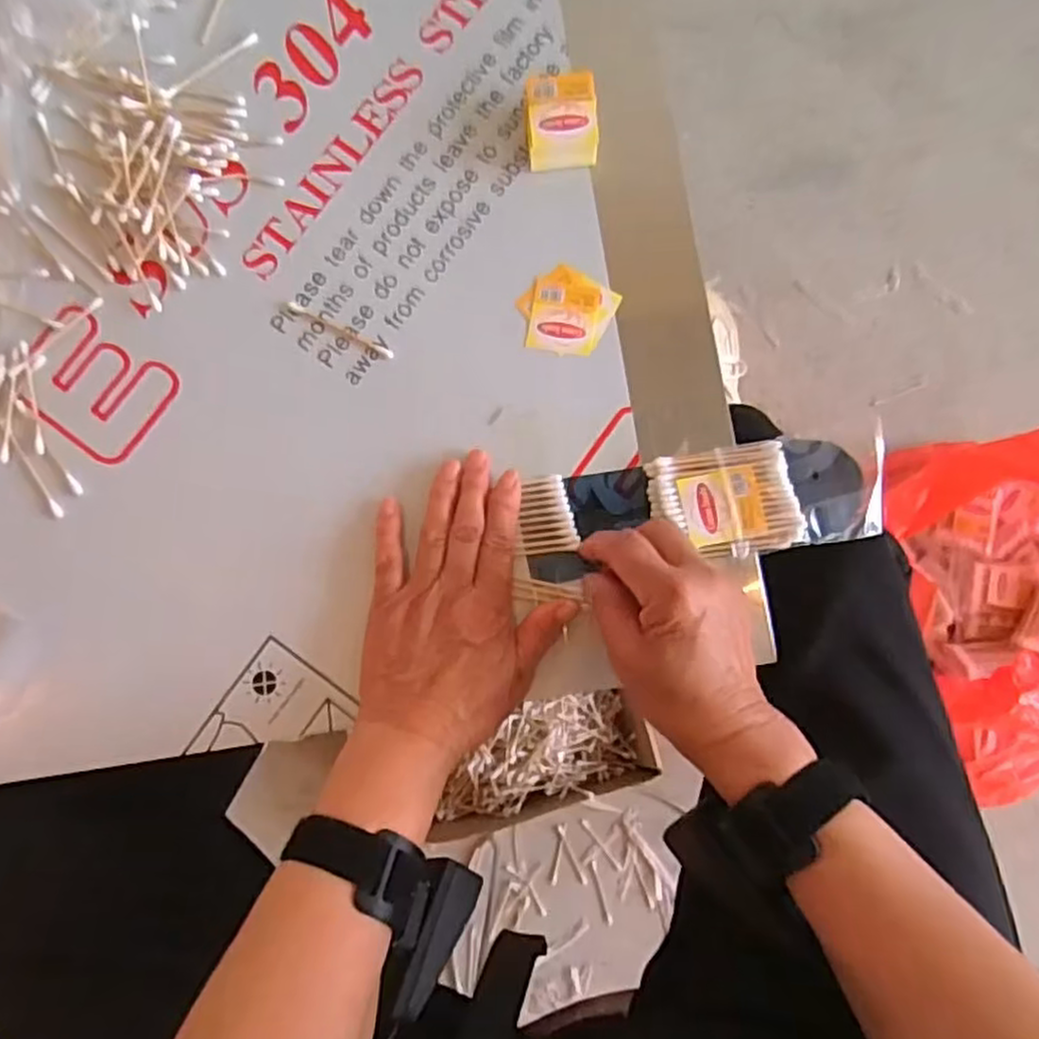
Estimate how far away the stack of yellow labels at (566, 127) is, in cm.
43.5
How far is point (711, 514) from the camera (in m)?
0.406
